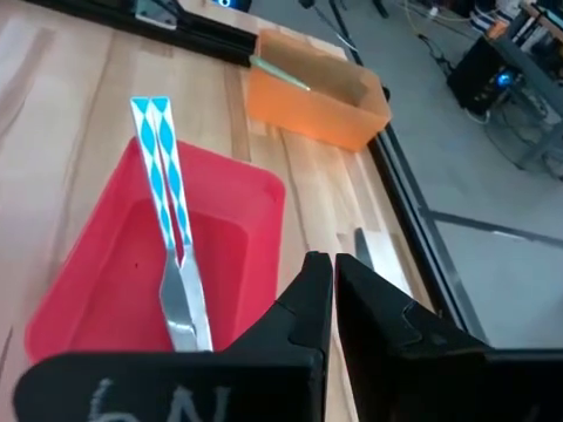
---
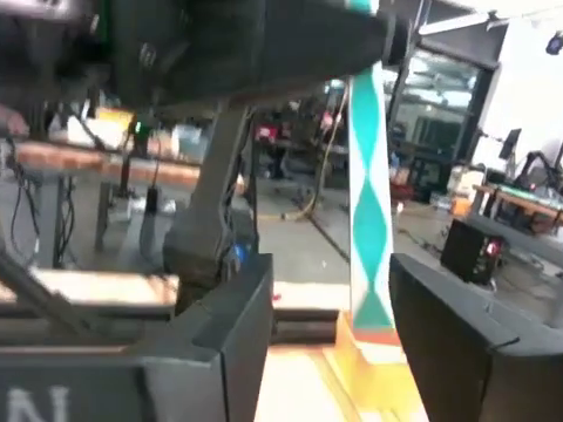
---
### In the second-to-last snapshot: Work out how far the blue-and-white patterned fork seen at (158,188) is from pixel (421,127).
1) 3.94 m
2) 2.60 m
2

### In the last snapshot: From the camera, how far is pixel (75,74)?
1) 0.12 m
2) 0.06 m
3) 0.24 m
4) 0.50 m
1

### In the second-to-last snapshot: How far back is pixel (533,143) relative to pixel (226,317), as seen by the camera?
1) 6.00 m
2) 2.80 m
2

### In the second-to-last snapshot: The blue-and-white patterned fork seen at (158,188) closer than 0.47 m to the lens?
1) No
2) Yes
2

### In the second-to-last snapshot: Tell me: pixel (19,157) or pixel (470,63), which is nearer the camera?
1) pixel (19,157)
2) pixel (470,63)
1

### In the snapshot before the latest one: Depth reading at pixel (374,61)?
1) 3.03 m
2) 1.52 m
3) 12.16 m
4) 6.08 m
1

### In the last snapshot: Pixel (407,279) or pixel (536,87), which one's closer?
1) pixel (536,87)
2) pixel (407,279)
2

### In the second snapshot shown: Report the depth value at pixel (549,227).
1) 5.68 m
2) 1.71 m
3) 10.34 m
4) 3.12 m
4

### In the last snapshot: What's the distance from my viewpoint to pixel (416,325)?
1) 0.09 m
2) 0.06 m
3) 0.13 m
1

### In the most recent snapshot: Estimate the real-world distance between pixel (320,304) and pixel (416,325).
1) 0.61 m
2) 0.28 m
1

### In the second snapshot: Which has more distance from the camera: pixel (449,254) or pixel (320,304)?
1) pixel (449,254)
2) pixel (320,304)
1

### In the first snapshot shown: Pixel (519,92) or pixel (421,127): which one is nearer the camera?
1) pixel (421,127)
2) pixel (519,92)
1

